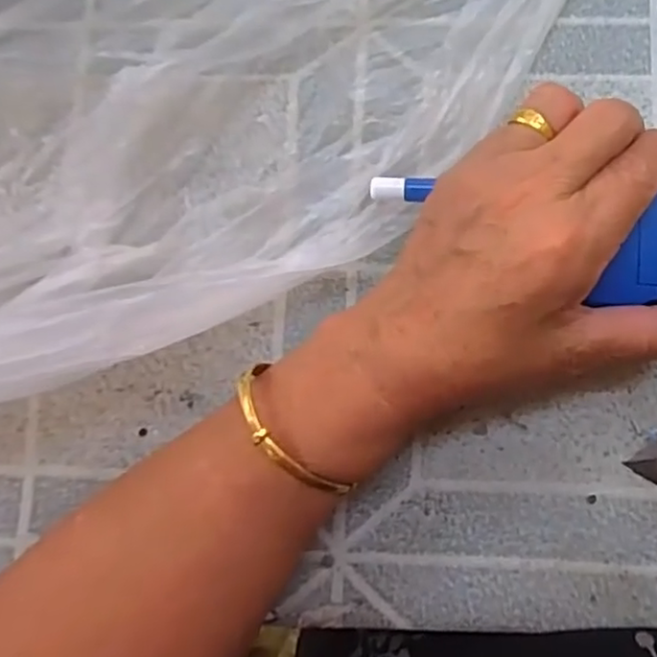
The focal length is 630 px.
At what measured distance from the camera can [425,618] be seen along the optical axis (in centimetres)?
27.3

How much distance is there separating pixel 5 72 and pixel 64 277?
0.112 metres

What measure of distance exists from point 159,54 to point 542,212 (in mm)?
195

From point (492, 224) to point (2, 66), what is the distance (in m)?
0.242

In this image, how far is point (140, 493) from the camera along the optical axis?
0.256 m

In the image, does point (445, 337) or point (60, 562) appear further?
point (60, 562)

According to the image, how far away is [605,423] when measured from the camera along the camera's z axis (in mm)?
255

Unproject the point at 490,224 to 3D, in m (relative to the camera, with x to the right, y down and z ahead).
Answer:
(0.055, -0.035, 0.202)

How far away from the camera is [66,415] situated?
0.311 meters

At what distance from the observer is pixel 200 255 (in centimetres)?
28.4

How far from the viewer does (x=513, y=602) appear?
263 mm

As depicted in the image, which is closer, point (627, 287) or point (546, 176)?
point (546, 176)

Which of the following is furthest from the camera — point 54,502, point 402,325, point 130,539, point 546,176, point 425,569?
point 54,502

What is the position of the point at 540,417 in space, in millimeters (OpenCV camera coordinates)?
(91, 36, 262)

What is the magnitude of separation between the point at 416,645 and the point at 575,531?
8.7 cm

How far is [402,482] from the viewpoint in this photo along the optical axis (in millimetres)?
274

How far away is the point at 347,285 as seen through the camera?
0.281 meters

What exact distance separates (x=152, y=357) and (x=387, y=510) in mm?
120

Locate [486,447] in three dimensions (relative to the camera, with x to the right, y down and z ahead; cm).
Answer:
(6.8, 4.8, 26.6)

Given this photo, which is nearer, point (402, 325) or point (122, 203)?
point (402, 325)

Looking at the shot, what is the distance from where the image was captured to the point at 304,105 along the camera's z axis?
284 mm

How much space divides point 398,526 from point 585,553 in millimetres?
76

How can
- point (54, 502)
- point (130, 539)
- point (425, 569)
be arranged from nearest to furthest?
point (130, 539) → point (425, 569) → point (54, 502)
